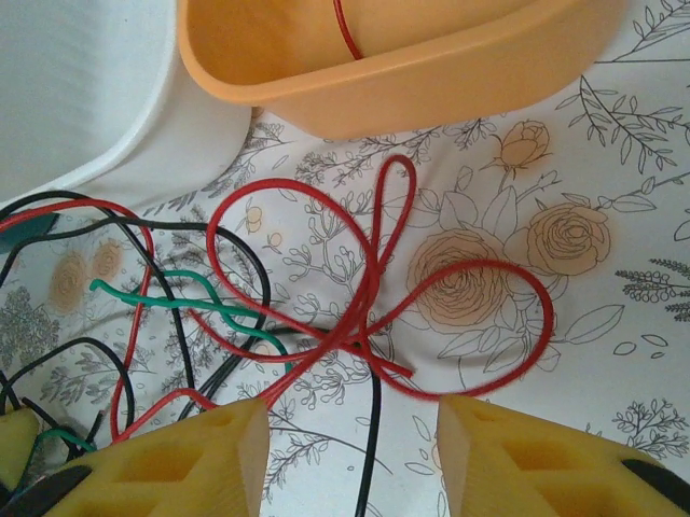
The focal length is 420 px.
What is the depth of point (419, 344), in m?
0.165
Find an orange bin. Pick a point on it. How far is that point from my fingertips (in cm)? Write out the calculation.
Where the fingertips would meet: pixel (353, 418), depth ≈ 9.3 cm
Orange bin: pixel (446, 61), depth ≈ 11.3 cm
Ahead = object depth - fingertip depth = 11.3 - 9.3 = 2.0 cm
Right of the fingertips ≈ 2.5 cm
Down from the fingertips ≈ -8.9 cm
Straight-line distance = sqrt(ahead^2 + right^2 + down^2) = sqrt(2.0^2 + 2.5^2 + (-8.9)^2) = 9.5 cm
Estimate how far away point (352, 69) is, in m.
0.120
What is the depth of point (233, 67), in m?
0.172
